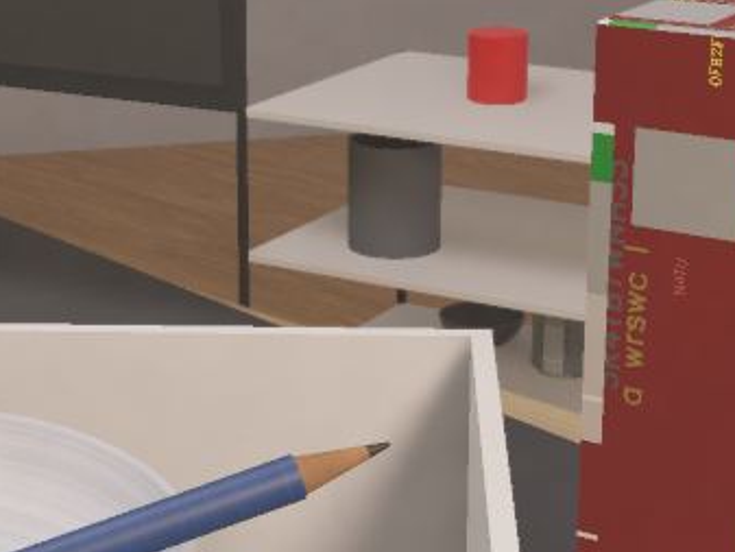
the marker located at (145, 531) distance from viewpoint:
498mm
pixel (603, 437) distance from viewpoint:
569mm
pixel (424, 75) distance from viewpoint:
1881mm
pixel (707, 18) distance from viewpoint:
539mm
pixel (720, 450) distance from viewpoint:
550mm
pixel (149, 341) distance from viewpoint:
595mm
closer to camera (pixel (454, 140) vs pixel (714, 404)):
Pixel (714, 404)
